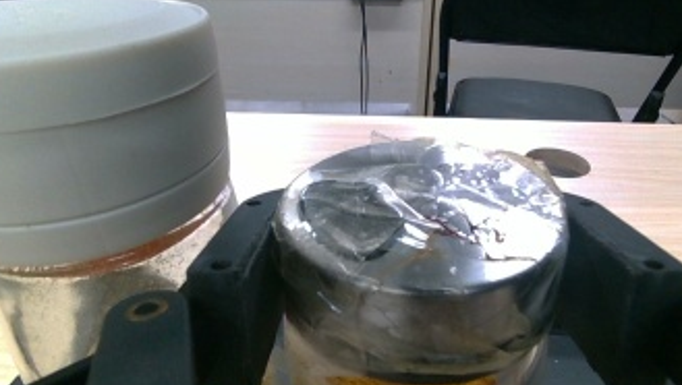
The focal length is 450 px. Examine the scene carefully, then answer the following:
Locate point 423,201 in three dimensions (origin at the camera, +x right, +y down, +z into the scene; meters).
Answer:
(0.016, 0.002, 0.085)

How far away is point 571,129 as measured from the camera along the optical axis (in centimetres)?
47.1

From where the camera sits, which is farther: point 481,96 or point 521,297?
point 481,96

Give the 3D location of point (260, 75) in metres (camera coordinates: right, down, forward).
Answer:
(-0.276, -0.406, 1.594)

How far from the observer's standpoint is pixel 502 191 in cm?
8.6

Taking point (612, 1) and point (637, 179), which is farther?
point (612, 1)

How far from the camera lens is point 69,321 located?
0.124 meters

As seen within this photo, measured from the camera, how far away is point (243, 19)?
1501 millimetres

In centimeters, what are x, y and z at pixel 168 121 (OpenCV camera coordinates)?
(-4.3, -1.8, 11.8)

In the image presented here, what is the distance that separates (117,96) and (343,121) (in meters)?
0.423

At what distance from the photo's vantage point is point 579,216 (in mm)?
84

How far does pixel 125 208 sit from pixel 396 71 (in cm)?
150.5

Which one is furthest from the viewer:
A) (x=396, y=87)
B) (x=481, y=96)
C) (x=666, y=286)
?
(x=396, y=87)

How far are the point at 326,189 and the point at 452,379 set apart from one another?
0.142 ft

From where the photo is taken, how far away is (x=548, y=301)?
0.074m

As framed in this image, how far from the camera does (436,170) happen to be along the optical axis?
96mm

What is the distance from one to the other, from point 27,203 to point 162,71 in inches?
1.70

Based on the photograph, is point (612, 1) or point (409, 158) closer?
point (409, 158)

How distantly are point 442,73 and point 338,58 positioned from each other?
1.836ft

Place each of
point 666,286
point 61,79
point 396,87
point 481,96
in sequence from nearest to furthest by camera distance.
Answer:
1. point 666,286
2. point 61,79
3. point 481,96
4. point 396,87

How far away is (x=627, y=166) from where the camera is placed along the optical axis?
400 mm

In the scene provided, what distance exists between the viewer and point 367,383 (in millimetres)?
74

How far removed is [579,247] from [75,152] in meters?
0.109
